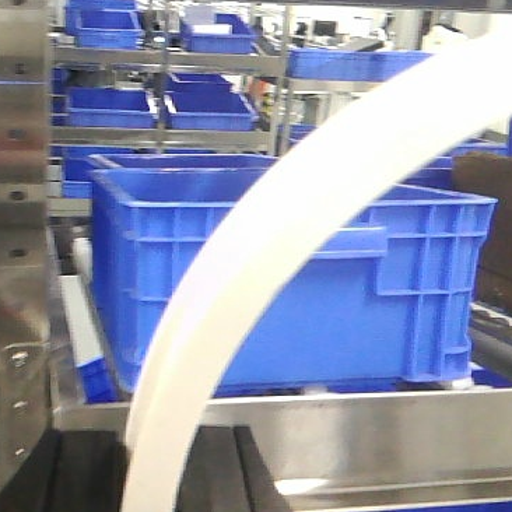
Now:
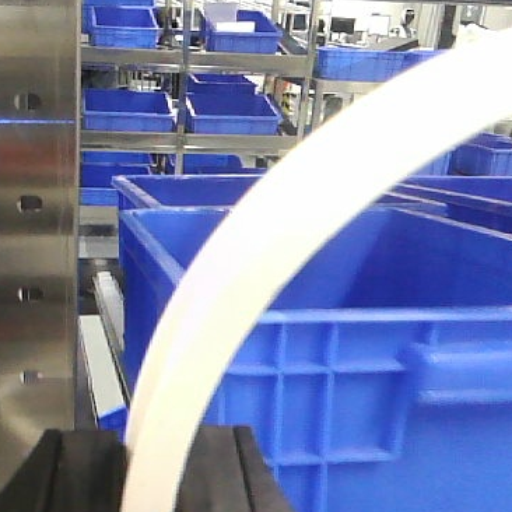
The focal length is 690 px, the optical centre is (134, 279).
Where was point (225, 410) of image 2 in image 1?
hidden
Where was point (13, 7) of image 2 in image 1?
[7, 11]
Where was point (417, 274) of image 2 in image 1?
hidden
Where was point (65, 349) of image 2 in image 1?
[49, 281]
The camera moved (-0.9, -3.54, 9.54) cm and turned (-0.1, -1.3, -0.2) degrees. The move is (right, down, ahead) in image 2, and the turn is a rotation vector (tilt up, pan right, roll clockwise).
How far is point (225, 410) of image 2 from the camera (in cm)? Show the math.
Match in image 1: hidden, so can't triangulate
Depth by eye ≈ 35.6 cm
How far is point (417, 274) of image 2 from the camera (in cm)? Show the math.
Match in image 1: hidden, so can't triangulate
Depth by eye ≈ 69.7 cm
